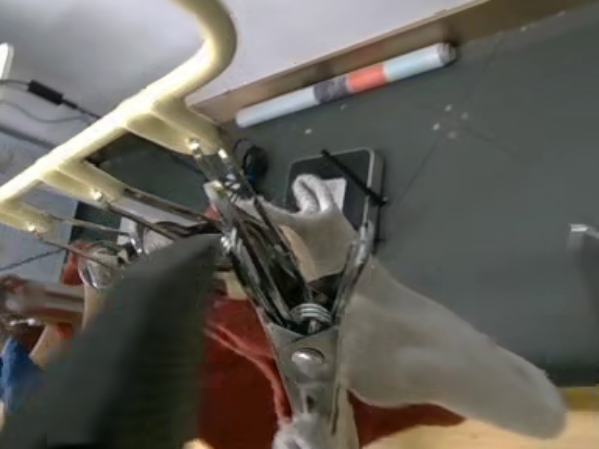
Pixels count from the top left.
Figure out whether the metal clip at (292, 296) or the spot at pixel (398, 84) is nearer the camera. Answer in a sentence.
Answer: In this photo, of the spot at pixel (398, 84) and the metal clip at (292, 296), the one closer to the camera is the metal clip at (292, 296).
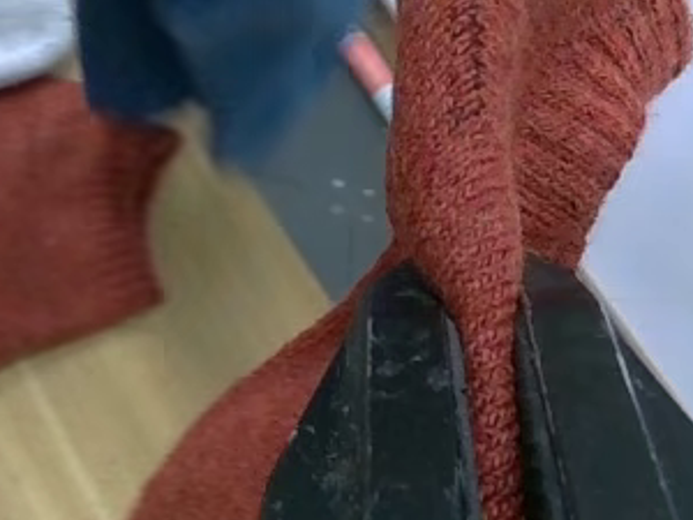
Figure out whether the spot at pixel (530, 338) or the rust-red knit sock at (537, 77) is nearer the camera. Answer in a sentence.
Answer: In this photo, of the rust-red knit sock at (537, 77) and the spot at pixel (530, 338), the one closer to the camera is the spot at pixel (530, 338).
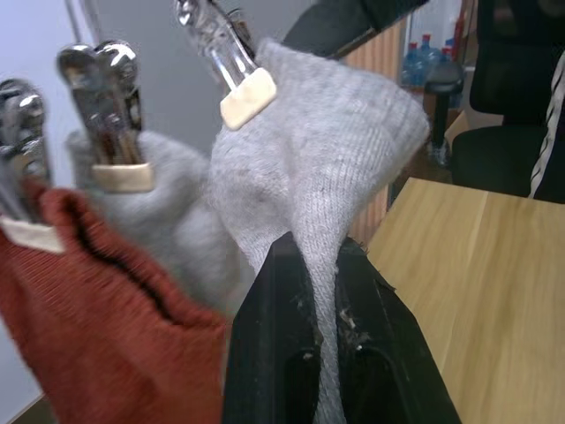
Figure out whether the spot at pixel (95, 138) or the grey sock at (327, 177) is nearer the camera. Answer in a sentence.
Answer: In this photo, of the grey sock at (327, 177) and the spot at pixel (95, 138), the one closer to the camera is the grey sock at (327, 177).
